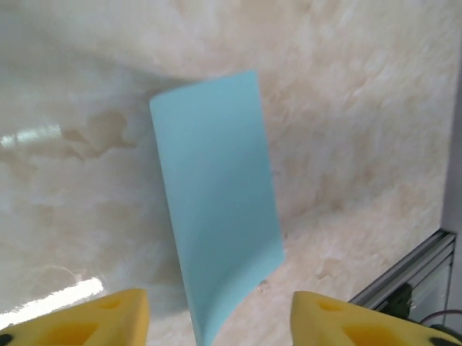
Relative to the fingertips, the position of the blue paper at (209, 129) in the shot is higher.
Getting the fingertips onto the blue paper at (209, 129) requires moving 0.8cm to the left, 1.0cm up and 16.8cm forward.
